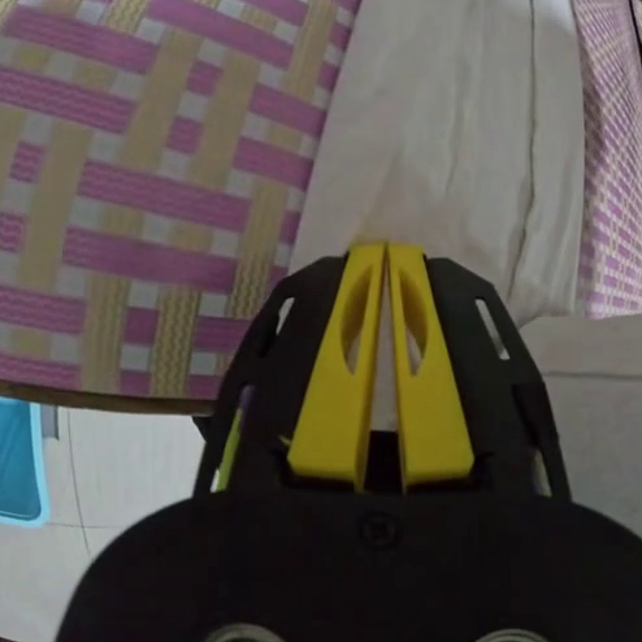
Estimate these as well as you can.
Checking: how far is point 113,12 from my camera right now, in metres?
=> Depth: 0.126 m.
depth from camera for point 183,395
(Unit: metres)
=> It's 0.193 m away.
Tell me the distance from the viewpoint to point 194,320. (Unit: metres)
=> Estimated at 0.188 m.
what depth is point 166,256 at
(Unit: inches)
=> Around 6.8 in.
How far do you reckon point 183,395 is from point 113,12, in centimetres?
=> Around 19.8 cm, point to point.
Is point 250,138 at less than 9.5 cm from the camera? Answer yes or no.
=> No.
